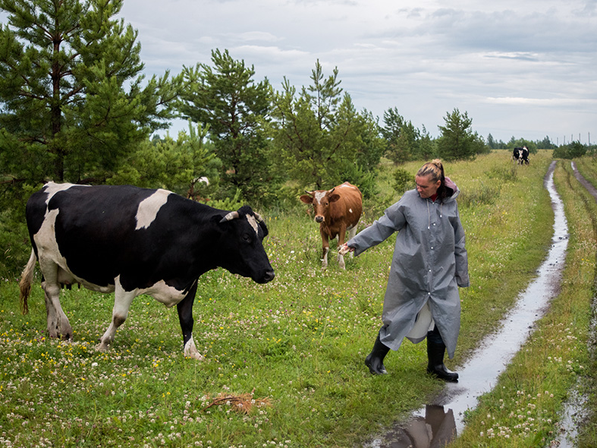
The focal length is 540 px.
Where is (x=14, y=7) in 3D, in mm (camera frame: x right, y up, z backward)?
(-5350, 4070, -10158)

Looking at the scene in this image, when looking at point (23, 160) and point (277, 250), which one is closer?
point (23, 160)

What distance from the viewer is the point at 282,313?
28.8 ft

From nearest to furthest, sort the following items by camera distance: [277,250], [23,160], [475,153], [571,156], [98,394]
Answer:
[98,394]
[23,160]
[277,250]
[475,153]
[571,156]

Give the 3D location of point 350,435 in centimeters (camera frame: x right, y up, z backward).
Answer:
(50, -204, -525)

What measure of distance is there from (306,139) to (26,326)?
11713 millimetres

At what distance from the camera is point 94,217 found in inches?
282

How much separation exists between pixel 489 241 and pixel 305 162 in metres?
6.14

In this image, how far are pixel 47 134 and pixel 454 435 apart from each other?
357 inches

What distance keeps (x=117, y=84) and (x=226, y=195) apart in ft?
32.8

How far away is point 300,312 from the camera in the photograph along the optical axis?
29.1 feet

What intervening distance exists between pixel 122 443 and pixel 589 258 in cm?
1213

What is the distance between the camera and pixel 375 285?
10.6m

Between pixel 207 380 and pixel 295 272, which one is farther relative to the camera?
pixel 295 272

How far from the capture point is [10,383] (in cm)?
552

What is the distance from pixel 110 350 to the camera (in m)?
6.99

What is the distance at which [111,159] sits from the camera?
10.5 m

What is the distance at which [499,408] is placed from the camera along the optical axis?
5662mm

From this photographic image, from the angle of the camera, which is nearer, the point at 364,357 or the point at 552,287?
the point at 364,357

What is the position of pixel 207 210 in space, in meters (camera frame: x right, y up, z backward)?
(-1.21, 0.18, -7.18)

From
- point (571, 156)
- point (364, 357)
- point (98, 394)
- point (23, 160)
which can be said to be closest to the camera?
point (98, 394)

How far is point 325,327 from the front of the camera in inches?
324

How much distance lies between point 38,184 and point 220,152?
1153cm
